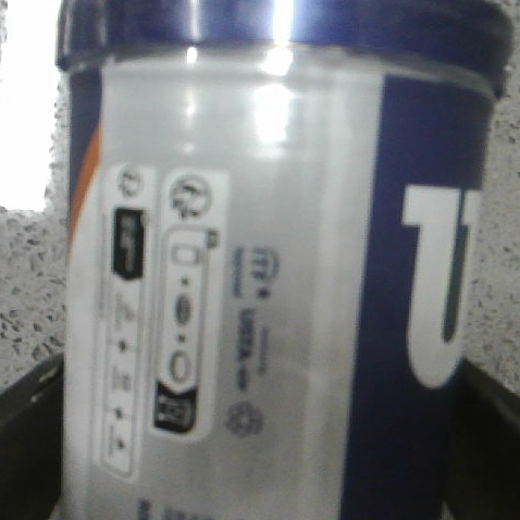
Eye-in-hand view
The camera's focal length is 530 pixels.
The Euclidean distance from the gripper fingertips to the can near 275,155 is 67 mm.
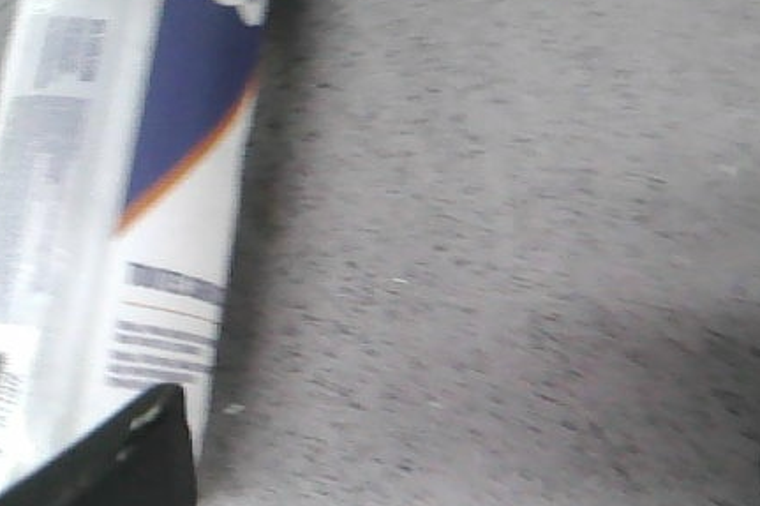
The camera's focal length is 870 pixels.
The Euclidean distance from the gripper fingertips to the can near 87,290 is 166 mm.
